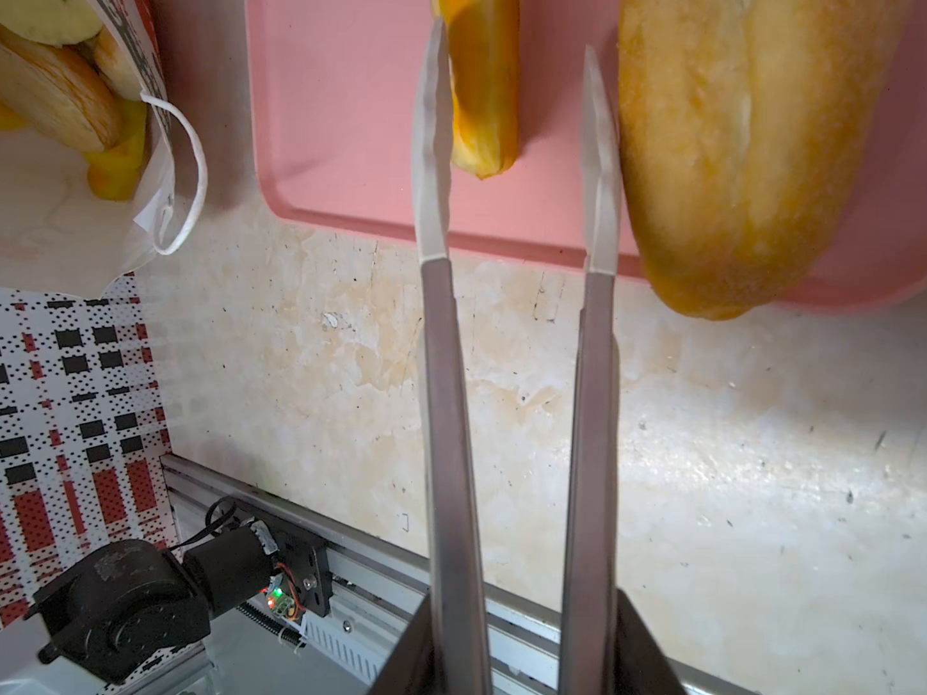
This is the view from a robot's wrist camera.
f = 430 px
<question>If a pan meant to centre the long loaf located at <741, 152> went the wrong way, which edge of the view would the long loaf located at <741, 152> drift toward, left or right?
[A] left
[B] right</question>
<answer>B</answer>
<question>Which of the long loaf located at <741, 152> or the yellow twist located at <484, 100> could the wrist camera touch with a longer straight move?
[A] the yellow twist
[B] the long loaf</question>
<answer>A</answer>
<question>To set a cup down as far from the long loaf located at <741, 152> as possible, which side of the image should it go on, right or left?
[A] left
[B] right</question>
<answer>A</answer>
